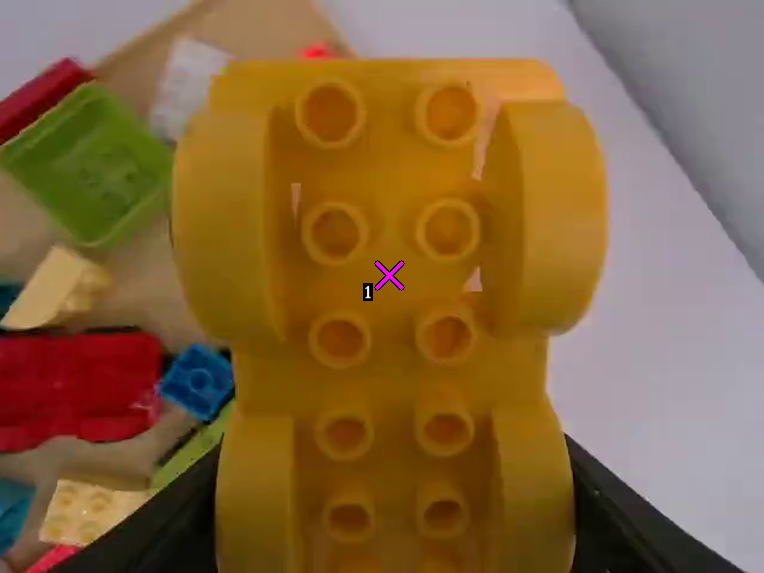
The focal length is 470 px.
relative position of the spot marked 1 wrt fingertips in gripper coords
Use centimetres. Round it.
0 centimeters to the left, 4 centimeters up and 0 centimeters back from the fingertips.
